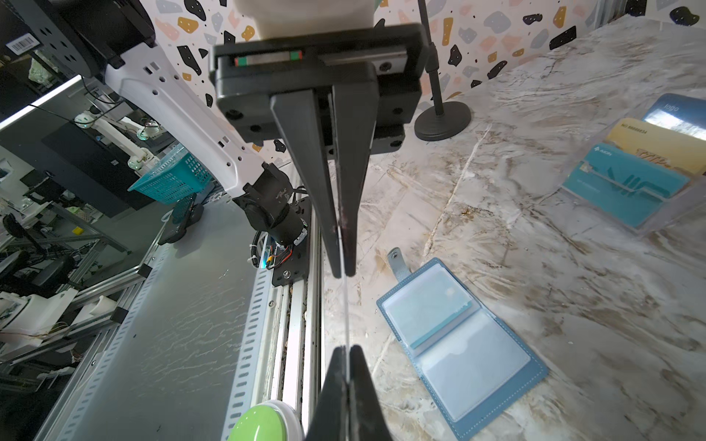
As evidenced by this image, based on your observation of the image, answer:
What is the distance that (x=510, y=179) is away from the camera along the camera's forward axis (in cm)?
37.8

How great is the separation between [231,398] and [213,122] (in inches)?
14.20

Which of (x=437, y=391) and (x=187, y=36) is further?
(x=187, y=36)

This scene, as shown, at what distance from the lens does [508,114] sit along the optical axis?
0.469 meters

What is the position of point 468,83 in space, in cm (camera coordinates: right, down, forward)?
(31.1, -32.3, 63.4)

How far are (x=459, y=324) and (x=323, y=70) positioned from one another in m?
0.276

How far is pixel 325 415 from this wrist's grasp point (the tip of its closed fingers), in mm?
32

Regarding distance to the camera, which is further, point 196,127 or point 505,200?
point 505,200

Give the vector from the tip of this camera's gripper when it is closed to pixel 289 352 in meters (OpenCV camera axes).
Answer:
(-0.082, 0.129, 0.256)

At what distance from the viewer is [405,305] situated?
12.39 inches

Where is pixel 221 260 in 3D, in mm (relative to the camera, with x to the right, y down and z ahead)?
(-284, 91, 556)

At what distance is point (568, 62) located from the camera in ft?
1.608

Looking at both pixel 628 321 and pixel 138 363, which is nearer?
pixel 628 321

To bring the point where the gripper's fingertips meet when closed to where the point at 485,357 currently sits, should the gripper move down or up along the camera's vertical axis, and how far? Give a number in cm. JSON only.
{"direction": "down", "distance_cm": 8.1}

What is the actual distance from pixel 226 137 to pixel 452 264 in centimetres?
35.8

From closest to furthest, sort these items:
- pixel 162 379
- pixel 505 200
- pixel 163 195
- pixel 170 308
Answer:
pixel 505 200 < pixel 162 379 < pixel 170 308 < pixel 163 195

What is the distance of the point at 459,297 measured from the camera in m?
0.292

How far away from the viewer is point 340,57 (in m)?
0.110

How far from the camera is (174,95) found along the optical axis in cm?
31.3

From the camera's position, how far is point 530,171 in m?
0.370

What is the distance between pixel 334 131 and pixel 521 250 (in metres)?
0.306

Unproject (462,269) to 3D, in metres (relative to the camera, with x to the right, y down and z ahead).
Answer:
(0.150, 0.064, 0.323)

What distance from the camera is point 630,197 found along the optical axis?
269mm

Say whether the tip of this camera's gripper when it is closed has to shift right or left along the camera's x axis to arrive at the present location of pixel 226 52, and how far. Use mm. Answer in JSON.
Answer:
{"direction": "left", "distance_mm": 52}

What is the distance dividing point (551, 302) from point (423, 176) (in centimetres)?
26.4

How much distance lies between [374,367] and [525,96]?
20.97 inches

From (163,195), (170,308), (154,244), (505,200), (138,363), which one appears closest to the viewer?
(505,200)
